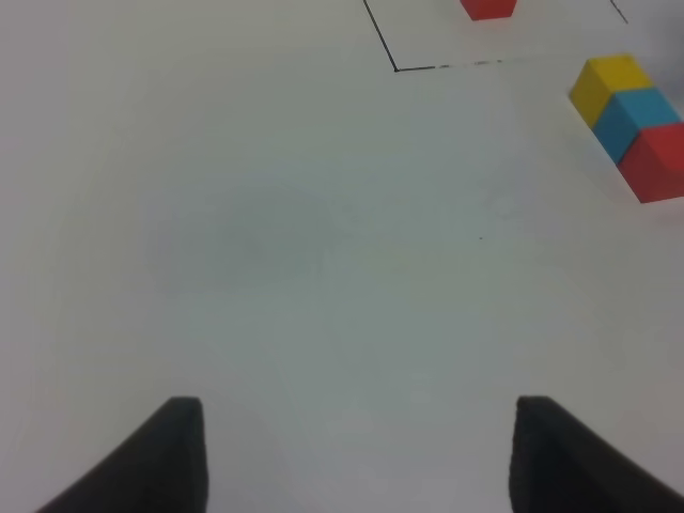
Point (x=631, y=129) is 2.8 centimetres above the table.
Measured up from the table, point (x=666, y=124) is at 3.7 centimetres.
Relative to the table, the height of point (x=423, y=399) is 0.0 centimetres.
